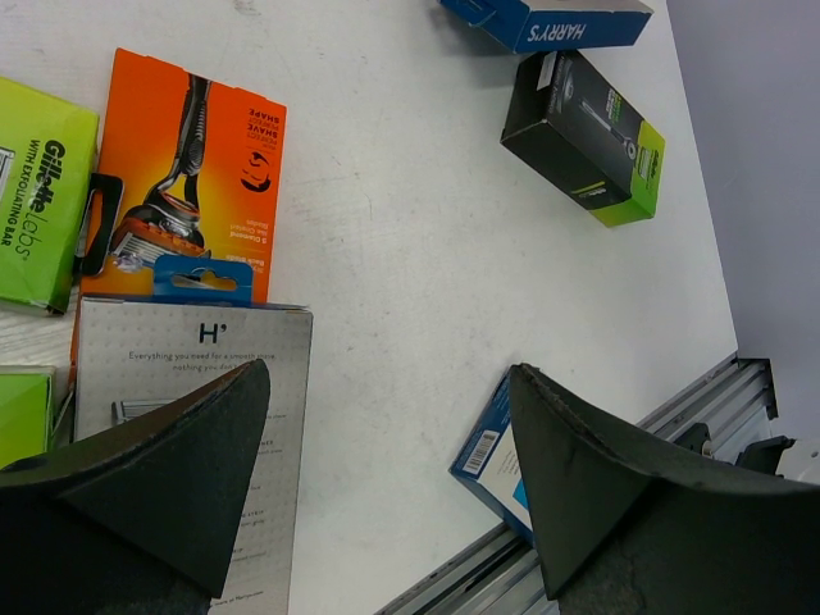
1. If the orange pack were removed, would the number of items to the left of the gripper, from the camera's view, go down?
yes
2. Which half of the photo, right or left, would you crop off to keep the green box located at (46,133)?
right
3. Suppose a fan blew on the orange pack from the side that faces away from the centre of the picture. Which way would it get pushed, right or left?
right
